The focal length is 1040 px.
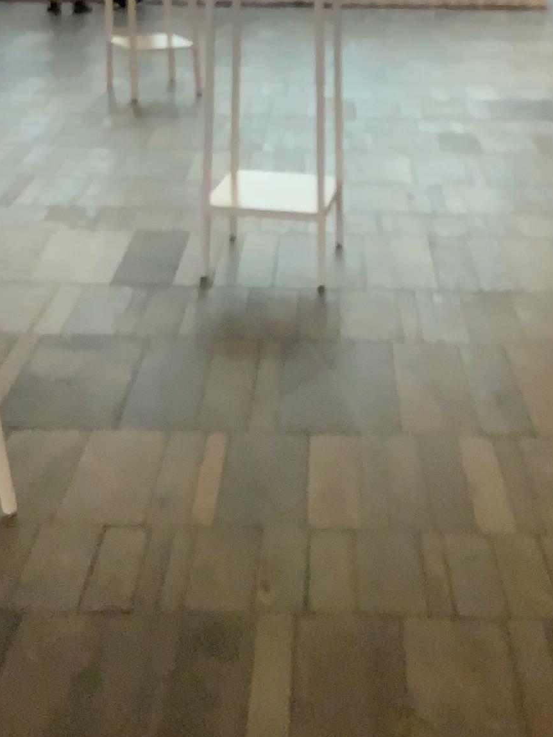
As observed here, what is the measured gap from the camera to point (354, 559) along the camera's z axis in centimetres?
242

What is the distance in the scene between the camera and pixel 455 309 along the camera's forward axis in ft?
12.1

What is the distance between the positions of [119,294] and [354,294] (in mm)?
860

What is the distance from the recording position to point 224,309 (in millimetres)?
3674

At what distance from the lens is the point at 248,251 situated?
163 inches

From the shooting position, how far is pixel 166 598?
90.6 inches

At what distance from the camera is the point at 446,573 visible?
7.77 ft

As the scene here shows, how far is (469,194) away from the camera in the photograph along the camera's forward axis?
4.82m

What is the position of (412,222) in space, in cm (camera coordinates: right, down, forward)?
(59, -64, 448)

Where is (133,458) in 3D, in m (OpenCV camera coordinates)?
(-0.39, 0.24, 2.82)

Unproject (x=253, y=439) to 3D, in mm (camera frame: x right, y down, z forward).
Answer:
(-64, 197, 2914)

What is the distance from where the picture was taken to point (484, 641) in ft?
7.10

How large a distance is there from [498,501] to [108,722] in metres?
1.13

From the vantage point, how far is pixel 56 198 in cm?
476

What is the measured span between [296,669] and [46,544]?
714mm
